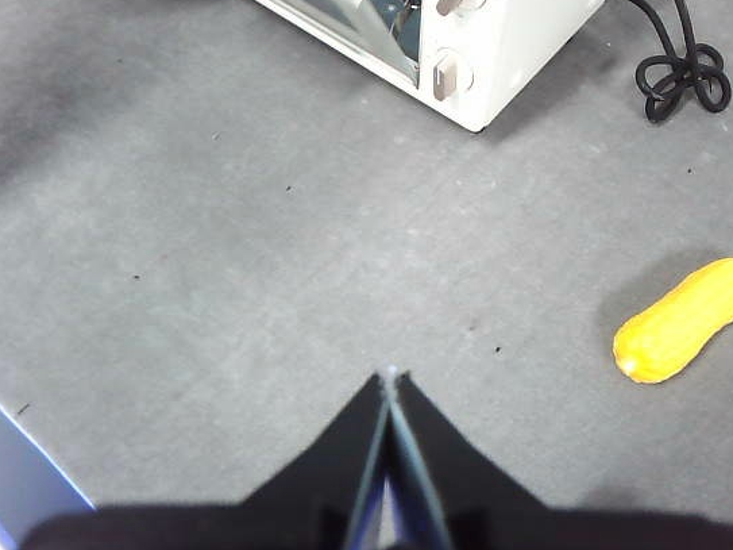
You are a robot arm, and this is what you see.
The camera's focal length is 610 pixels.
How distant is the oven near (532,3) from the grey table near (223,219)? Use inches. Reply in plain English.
They're about 11.1 inches apart.
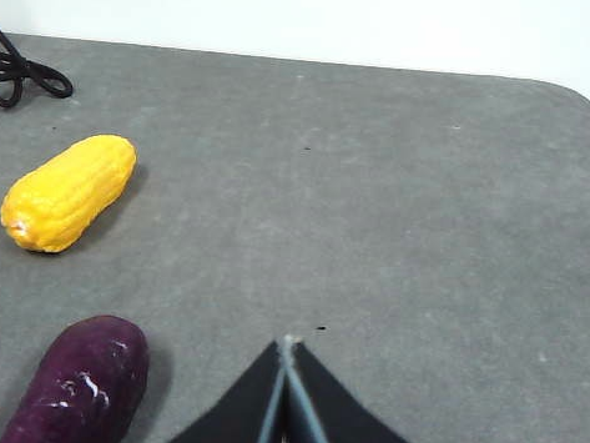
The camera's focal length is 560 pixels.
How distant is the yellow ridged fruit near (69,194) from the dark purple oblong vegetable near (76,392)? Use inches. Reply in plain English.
They're about 6.4 inches apart.
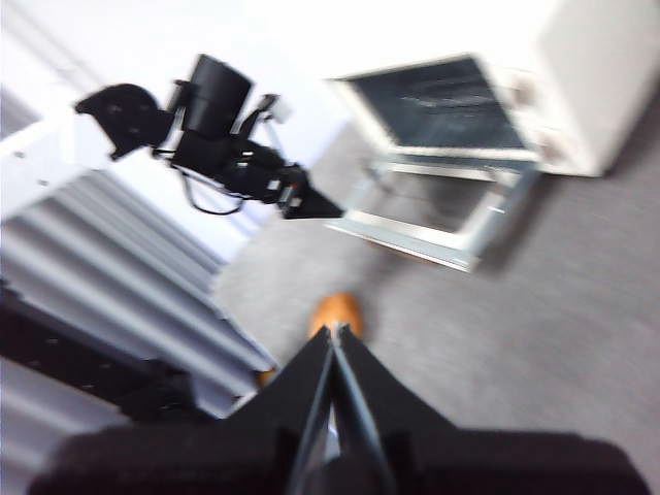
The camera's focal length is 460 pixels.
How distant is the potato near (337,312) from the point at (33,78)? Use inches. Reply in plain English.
They're about 46.4 inches apart.
